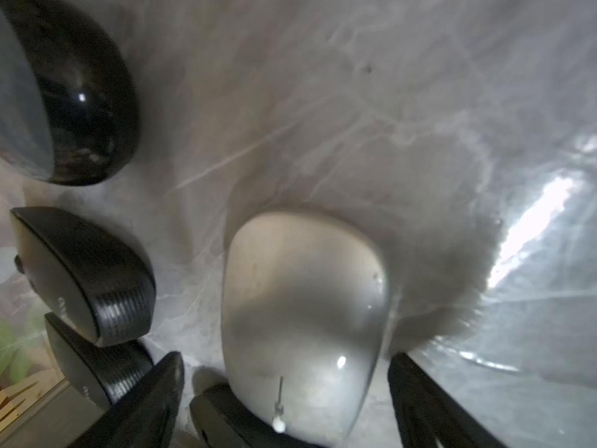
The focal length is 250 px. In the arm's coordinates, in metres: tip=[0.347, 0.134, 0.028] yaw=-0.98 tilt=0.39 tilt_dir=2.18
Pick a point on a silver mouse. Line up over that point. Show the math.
Silver mouse: pixel (300, 310)
Where the gripper would land: (285, 366)
Offset right in the image ≈ 0.004 m
Offset up in the image ≈ 0.026 m
Image right, in the arm's axes = (cos(yaw), sin(yaw)) = (cos(-0.98), sin(-0.98)) = (0.557, -0.830)
Image up, in the arm's axes = (-sin(yaw), cos(yaw)) = (0.830, 0.557)
Move = offset right × image right + offset up × image up = 0.004 × (0.557, -0.830) + 0.026 × (0.830, 0.557) = (0.024, 0.011) m
New position = tip + move = (0.347, 0.134) + (0.024, 0.011) = (0.371, 0.145) m
Length of the move = √(0.024² + 0.011²) = 0.026 m
Lined up already (within 0.02 m)? 0.026 ≥ 0.02, so no
